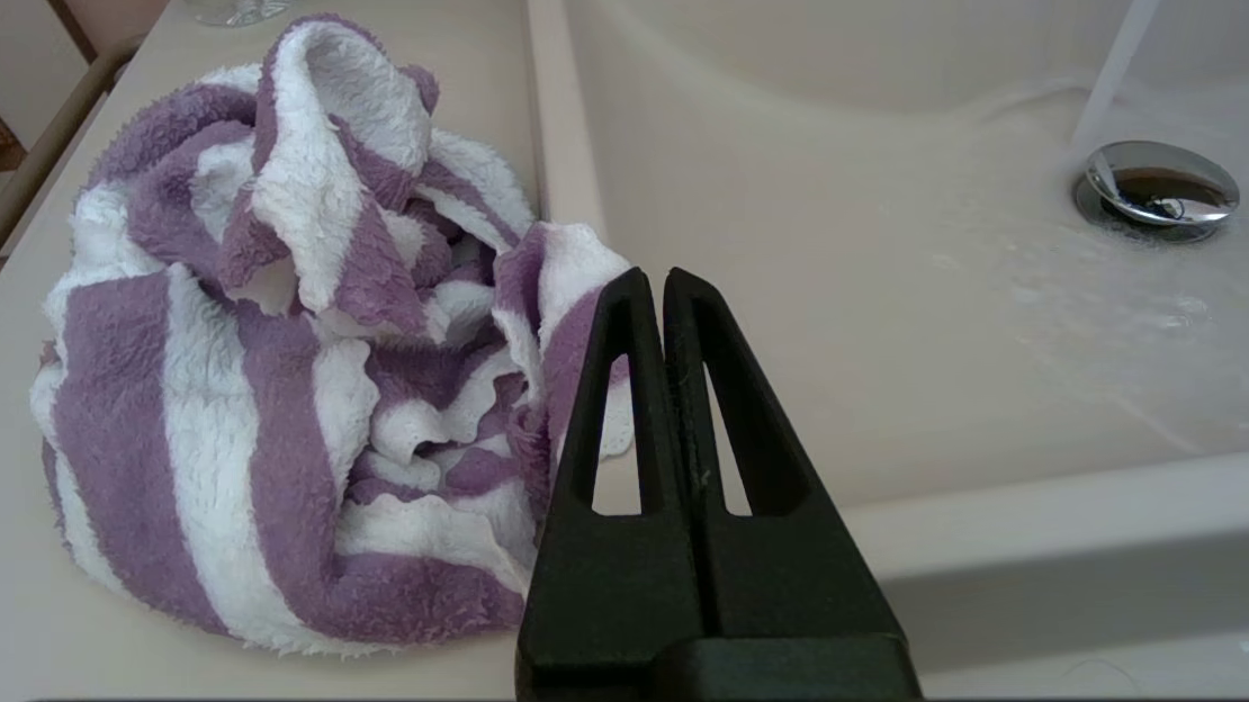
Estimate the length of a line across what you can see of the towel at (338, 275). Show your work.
Actual span ≈ 14.5 cm
Edges: (229, 635), (403, 66)
Span in pixels = sqrt((403 - 229)^2 + (635 - 66)^2) = 595 px
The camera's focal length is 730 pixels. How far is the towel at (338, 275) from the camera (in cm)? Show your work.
Depth = focal length * actual span / span in pixels = 730 * 14.5 / 595 = 17.8 cm
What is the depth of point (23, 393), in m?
0.24
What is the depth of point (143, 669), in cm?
18.0
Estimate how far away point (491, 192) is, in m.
0.25
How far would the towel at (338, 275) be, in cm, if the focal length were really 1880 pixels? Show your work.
Depth = focal length * actual span / span in pixels = 1880 * 14.5 / 595 = 45.8 cm
